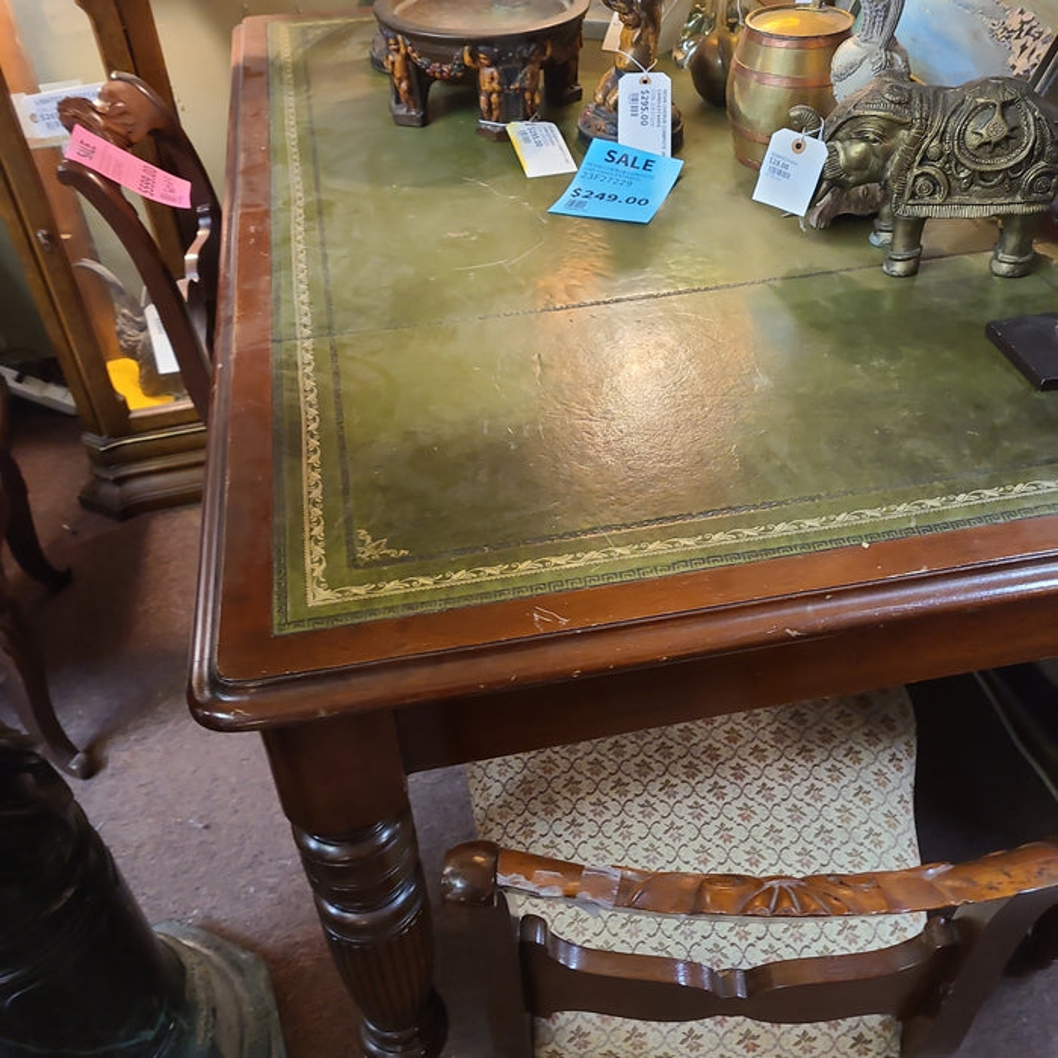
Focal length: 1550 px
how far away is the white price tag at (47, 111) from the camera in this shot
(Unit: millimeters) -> Around 1413 millimeters
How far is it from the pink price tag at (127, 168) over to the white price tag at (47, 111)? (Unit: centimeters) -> Around 25.9 centimeters
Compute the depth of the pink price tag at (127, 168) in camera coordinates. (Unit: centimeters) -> Around 121.0 centimeters
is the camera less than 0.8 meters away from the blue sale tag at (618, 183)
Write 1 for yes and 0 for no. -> 0
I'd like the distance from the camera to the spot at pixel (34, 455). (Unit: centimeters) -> Around 177.0 centimeters
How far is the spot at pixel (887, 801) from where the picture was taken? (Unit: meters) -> Around 1.001 meters
